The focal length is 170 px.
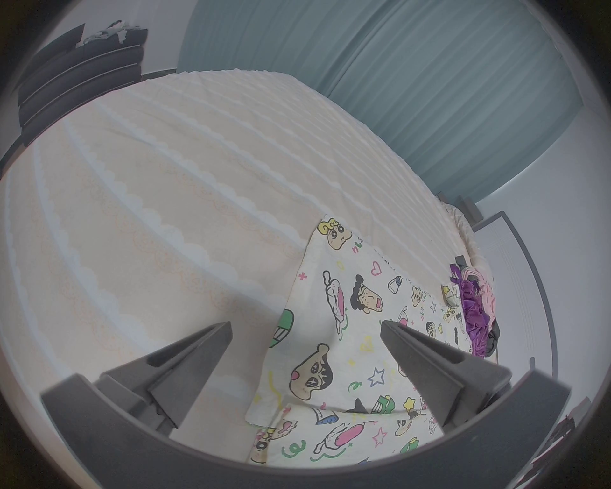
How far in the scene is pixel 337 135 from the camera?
46.1cm

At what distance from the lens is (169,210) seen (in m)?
0.128

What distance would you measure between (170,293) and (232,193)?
0.397 feet

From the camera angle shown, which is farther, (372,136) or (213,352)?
(372,136)

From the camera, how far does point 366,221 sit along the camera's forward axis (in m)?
0.285

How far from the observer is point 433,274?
0.358 m

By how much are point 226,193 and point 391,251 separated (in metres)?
0.283

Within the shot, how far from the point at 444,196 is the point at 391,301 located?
5.589 ft

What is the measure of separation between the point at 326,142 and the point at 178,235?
392 millimetres

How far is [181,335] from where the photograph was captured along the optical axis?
0.093 metres

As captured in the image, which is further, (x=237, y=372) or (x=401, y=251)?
(x=401, y=251)

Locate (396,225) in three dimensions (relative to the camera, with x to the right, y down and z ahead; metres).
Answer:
(0.215, -0.045, 0.355)

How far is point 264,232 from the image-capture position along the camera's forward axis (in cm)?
17.1

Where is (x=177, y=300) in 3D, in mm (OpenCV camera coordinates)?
(-96, 43, 103)

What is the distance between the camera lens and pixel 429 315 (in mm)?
266

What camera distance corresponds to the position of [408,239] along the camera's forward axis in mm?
356

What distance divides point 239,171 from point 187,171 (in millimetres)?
65

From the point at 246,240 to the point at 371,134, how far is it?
0.971 m

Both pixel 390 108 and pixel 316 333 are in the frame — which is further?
pixel 390 108

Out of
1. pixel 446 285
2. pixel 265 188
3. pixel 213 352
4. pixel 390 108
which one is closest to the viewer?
pixel 213 352

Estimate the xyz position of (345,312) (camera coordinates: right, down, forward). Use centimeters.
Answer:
(4.3, 7.3, 16.7)

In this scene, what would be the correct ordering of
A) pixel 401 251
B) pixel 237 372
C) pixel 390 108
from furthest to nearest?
1. pixel 390 108
2. pixel 401 251
3. pixel 237 372

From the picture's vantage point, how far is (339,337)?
0.476 feet
